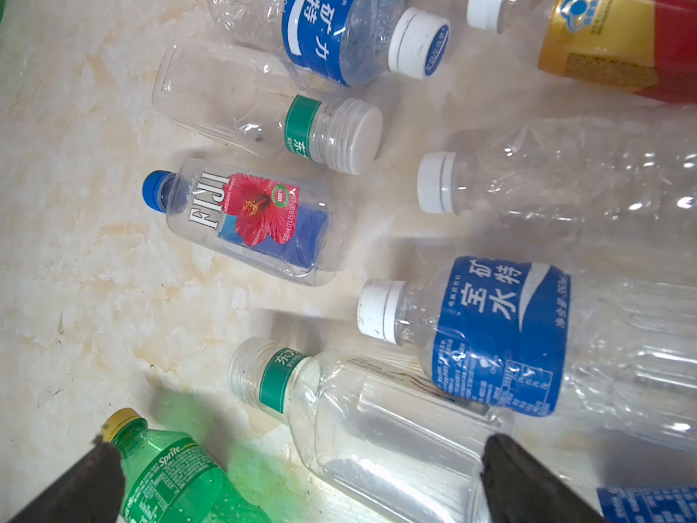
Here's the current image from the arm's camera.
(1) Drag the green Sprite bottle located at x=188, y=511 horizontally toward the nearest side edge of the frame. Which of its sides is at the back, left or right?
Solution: right
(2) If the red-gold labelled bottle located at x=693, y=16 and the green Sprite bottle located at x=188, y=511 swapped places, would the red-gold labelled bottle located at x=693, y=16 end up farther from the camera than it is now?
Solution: yes
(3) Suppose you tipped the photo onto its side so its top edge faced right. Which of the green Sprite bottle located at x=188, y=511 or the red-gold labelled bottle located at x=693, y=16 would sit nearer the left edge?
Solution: the green Sprite bottle
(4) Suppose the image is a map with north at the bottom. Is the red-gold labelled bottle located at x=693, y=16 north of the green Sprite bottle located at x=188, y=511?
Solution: no
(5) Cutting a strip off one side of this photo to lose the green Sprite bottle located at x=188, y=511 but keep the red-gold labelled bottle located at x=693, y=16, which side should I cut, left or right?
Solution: left
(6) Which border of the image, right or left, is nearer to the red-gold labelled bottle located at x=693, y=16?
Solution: right
